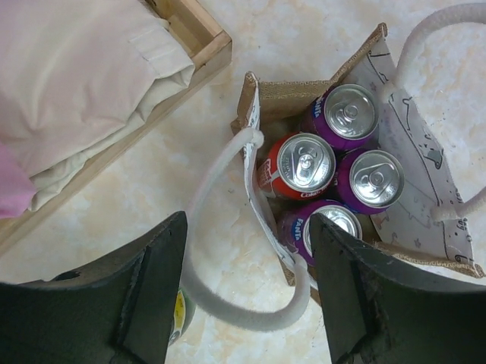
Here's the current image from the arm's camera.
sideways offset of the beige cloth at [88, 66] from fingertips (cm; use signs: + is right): -16
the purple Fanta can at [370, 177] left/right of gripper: right
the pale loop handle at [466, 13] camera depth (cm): 17
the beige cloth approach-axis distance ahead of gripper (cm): 19
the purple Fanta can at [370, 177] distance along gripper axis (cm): 10
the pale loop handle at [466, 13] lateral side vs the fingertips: right
